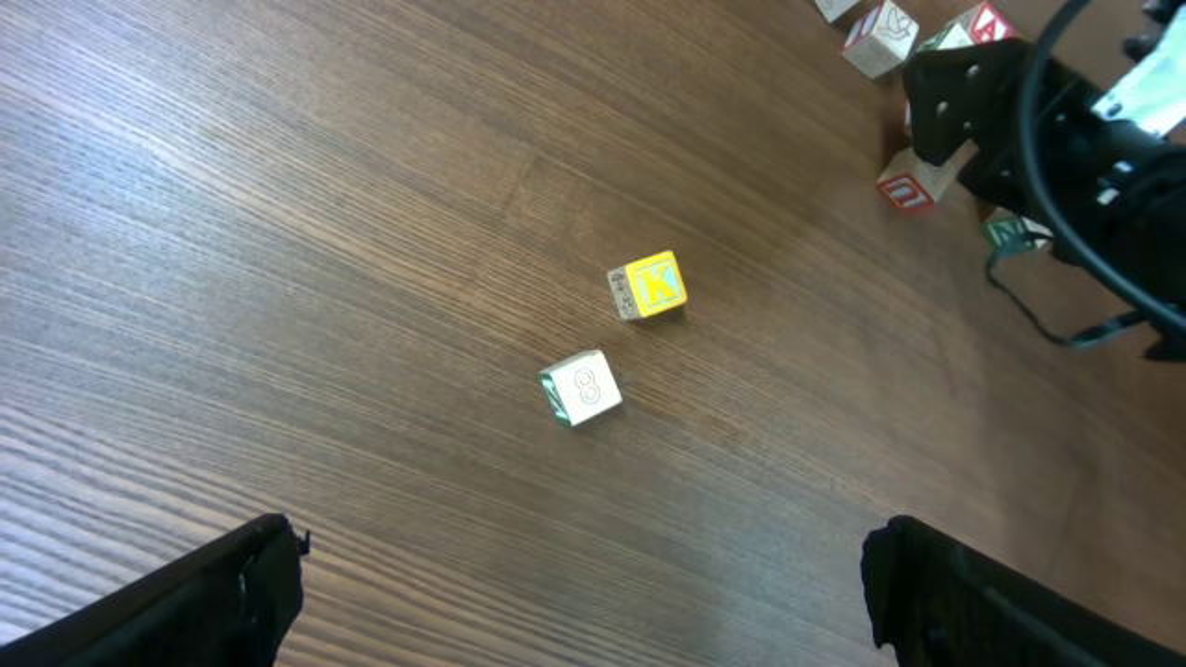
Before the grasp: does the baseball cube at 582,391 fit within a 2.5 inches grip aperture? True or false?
true
